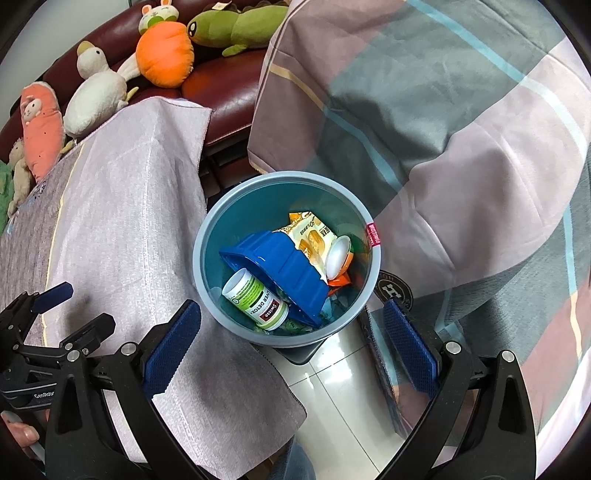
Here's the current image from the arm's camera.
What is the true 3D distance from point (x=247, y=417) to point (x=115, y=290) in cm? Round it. That's roughly 20 cm.
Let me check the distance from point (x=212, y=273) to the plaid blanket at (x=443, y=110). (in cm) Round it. The distance is about 34 cm.
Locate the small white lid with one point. (x=338, y=254)
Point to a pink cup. I'd need a view that shows the pink cup, and this one doesn't.
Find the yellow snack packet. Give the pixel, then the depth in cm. (x=314, y=236), 35 cm
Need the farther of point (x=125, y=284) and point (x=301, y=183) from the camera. The more distant is point (x=301, y=183).
